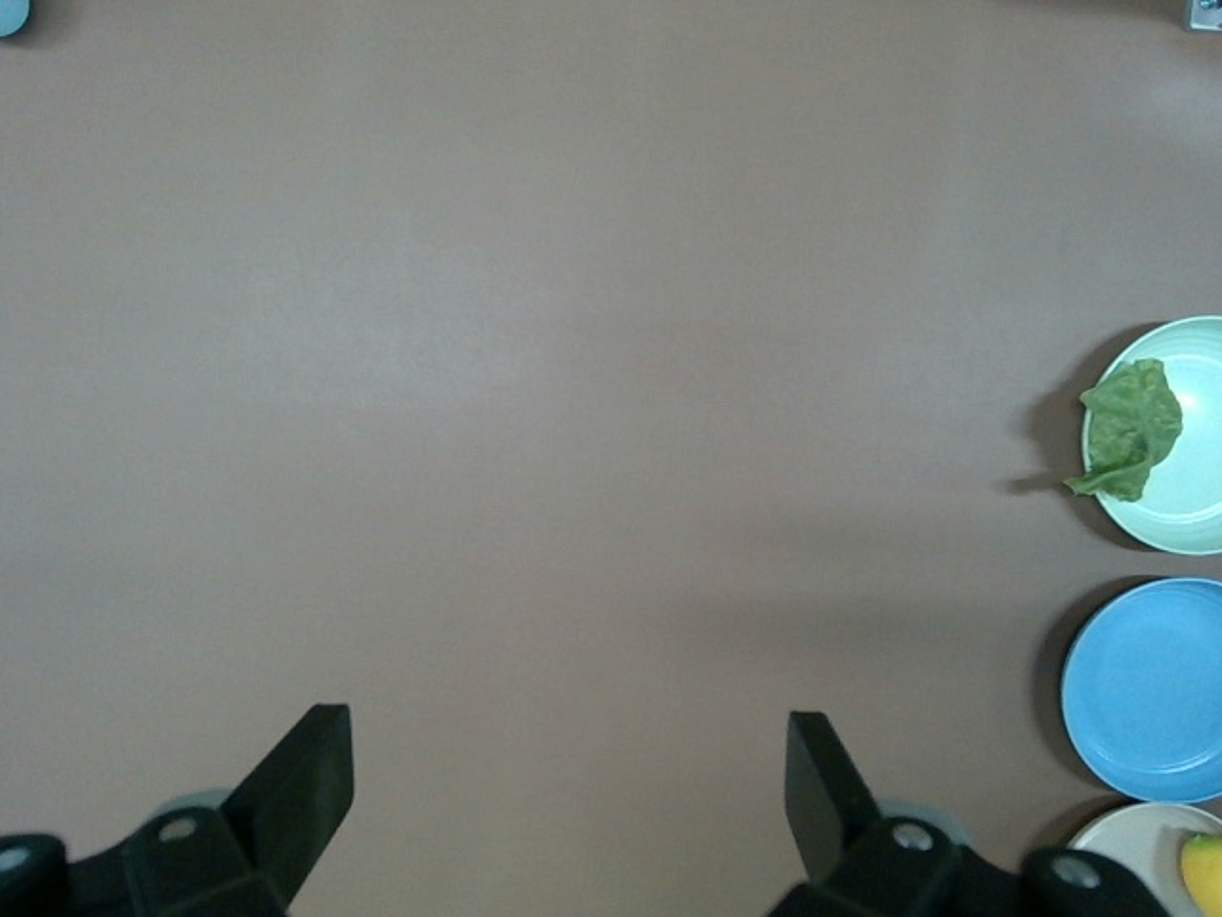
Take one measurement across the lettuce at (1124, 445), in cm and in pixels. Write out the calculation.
Physical span ≈ 11.4 cm
Edges: (1114, 496), (1142, 360)
Span in pixels = √((1142 - 1114)² + (496 - 360)²) = 139 px
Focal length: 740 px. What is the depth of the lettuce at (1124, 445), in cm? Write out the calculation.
Distance from the camera = focal length · physical span / span in pixels = 740 · 11.4 / 139 = 60.7 cm
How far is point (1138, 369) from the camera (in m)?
0.600
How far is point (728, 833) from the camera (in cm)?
65.5
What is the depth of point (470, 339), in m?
0.622
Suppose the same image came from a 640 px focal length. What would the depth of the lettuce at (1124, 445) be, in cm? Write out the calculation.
Distance from the camera = focal length · physical span / span in pixels = 640 · 11.4 / 139 = 52.5 cm
